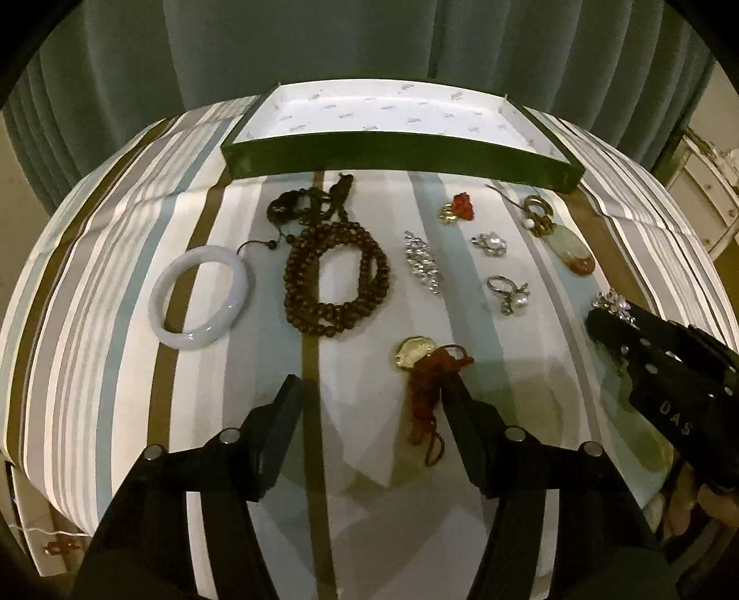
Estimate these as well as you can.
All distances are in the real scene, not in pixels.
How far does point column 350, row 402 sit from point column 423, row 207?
About 139 mm
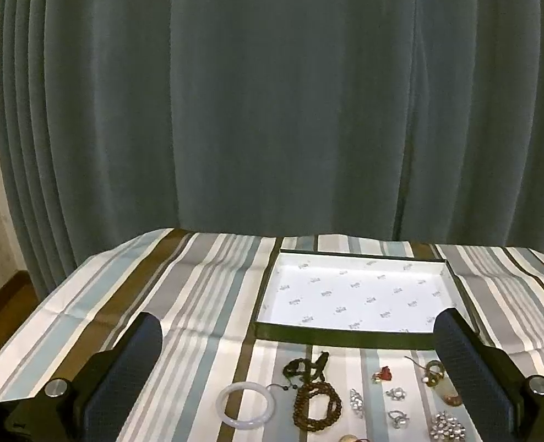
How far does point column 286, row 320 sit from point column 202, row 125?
About 626 mm
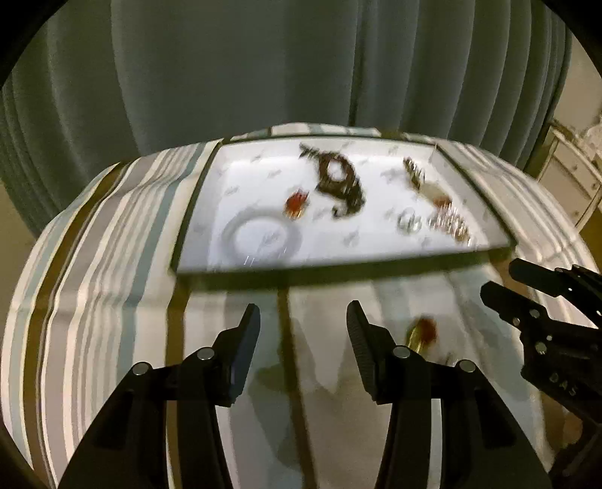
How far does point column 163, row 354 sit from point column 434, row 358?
About 203 mm
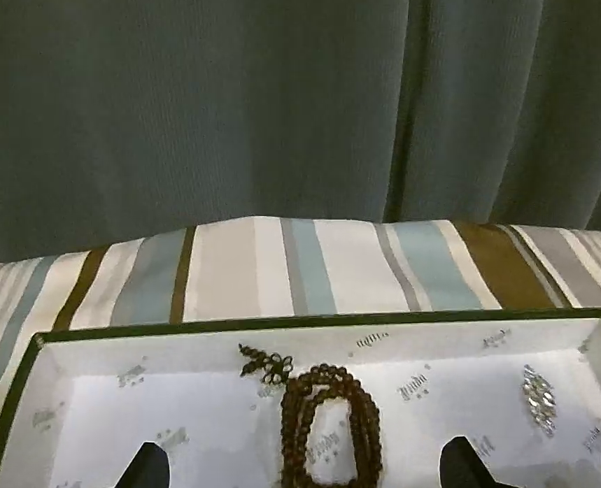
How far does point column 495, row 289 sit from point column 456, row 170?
About 332 mm
